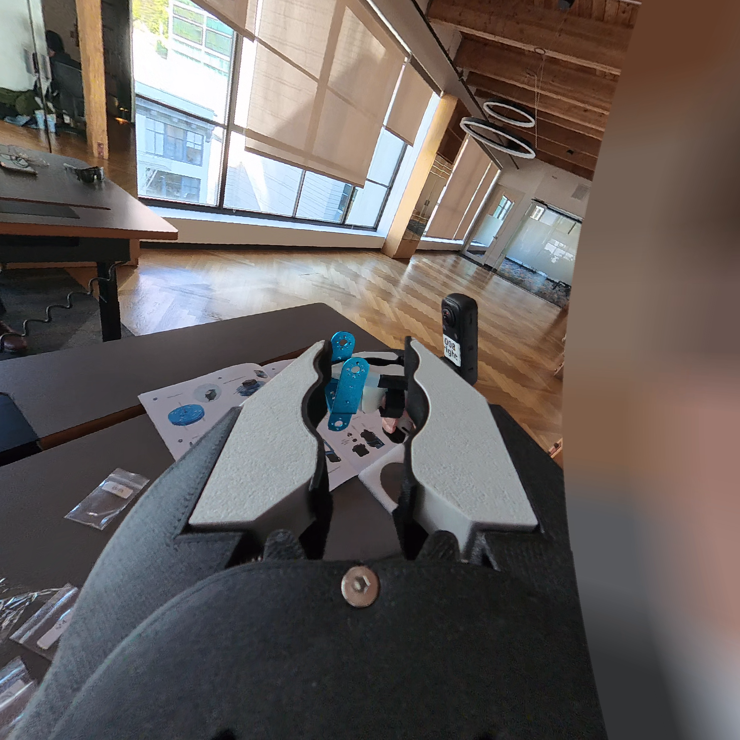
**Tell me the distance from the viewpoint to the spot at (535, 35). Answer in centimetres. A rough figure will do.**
352 centimetres from the camera.

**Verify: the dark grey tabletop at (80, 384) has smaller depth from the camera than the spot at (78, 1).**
yep

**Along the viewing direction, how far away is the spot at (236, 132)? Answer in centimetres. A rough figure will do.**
The spot at (236, 132) sits about 331 centimetres away.

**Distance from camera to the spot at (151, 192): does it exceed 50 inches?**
yep

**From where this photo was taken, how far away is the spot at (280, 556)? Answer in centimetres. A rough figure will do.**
Maybe 6 centimetres.

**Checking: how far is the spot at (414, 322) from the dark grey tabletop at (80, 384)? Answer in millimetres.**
It comes to 3875 millimetres.

